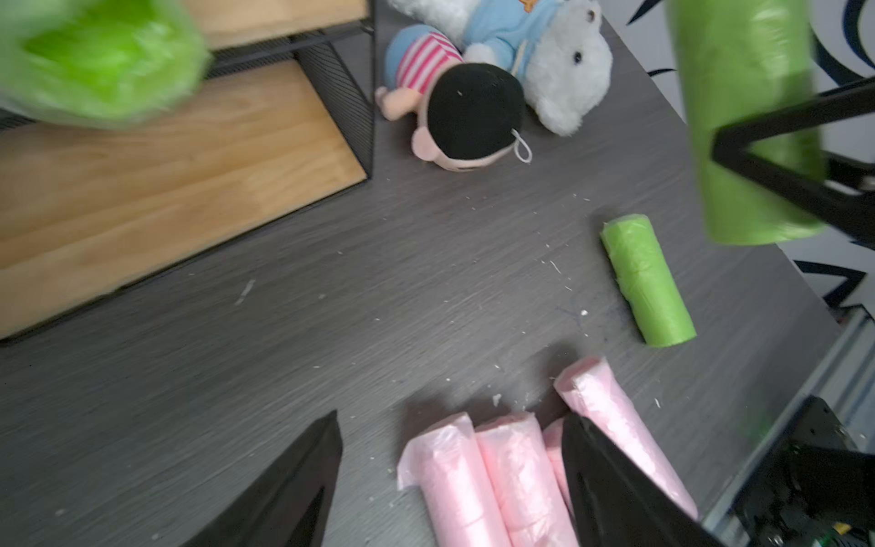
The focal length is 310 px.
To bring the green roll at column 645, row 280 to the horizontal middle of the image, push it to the left.
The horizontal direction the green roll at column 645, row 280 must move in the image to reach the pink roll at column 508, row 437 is left.
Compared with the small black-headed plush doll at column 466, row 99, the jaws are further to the left in the image.
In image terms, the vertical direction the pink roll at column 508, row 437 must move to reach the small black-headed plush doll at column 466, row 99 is up.
